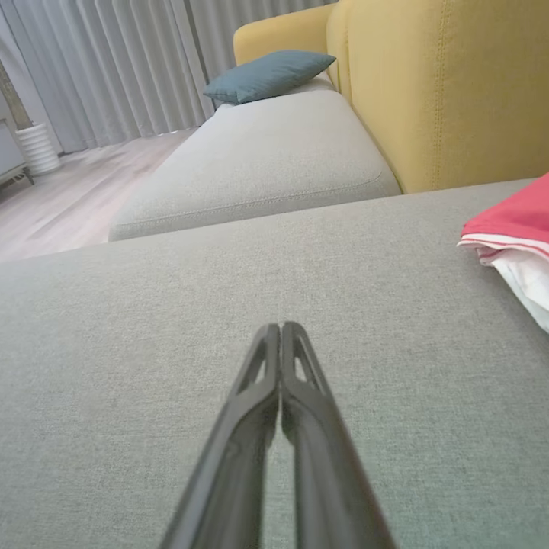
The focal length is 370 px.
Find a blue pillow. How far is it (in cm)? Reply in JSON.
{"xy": [280, 71], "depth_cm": 157.3}
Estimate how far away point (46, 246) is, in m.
1.674
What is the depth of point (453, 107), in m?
0.506
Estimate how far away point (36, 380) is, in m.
0.287
